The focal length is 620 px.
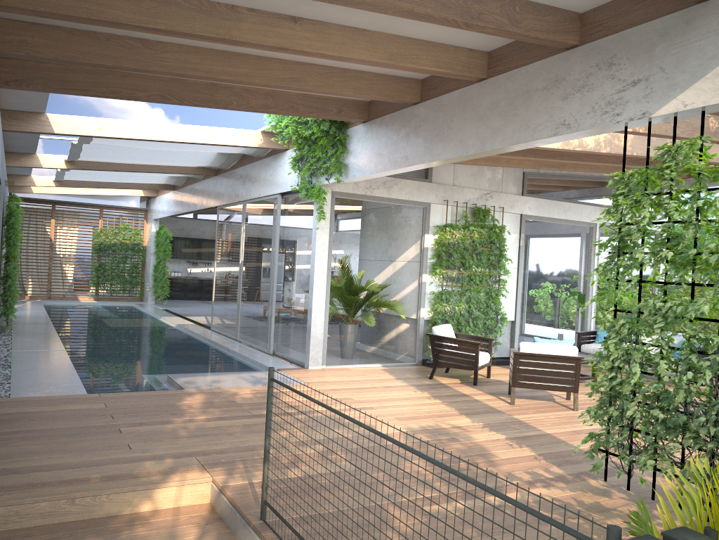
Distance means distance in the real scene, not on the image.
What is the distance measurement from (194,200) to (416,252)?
7.53 meters

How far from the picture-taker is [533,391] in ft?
27.4

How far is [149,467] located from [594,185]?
10162mm

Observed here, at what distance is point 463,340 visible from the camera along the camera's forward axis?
341 inches

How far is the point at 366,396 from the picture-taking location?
24.4 ft

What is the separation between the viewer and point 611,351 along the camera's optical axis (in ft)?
15.0

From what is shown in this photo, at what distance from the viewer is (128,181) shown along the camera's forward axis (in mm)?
16172

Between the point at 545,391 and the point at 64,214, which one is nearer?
the point at 545,391

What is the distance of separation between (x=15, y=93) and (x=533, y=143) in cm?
610

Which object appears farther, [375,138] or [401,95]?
[375,138]

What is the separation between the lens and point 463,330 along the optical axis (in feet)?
33.8

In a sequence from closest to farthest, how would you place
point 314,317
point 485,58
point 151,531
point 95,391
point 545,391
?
point 151,531 < point 485,58 < point 95,391 < point 545,391 < point 314,317

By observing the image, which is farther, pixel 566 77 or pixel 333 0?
pixel 566 77

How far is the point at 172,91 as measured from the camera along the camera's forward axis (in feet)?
22.3

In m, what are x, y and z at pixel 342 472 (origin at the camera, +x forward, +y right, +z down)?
(4.66, -0.12, 1.51)

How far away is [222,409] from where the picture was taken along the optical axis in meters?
6.39

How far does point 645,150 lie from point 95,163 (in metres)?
10.3

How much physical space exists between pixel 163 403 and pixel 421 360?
479 cm

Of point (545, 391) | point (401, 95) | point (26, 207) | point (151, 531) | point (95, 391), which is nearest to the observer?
point (151, 531)

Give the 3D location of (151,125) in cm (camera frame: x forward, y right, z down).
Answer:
(923, -309, -214)

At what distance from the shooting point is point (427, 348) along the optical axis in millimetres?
10180

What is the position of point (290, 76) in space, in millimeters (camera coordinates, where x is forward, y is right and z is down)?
(6214, -690, -1930)

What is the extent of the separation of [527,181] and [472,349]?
13.2ft
